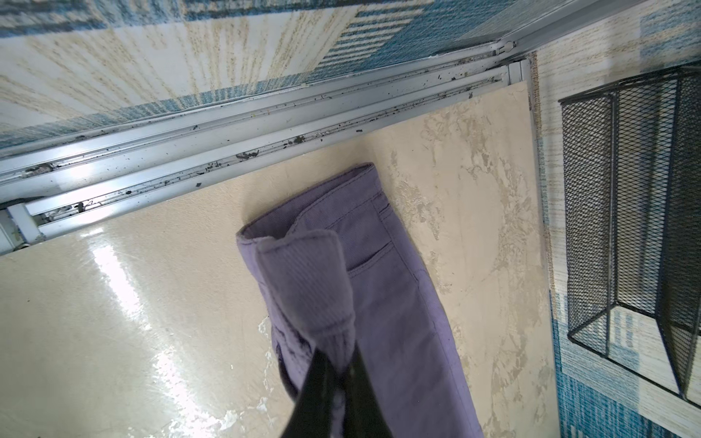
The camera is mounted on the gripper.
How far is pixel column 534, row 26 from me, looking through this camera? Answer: 34.9 centimetres
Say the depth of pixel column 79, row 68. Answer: 13.3 centimetres
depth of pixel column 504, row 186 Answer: 38.7 centimetres
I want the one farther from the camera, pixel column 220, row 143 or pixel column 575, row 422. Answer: pixel column 575, row 422
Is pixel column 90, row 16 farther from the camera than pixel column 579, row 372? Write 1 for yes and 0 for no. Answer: 0
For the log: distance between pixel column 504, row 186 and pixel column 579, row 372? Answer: 45.7 centimetres
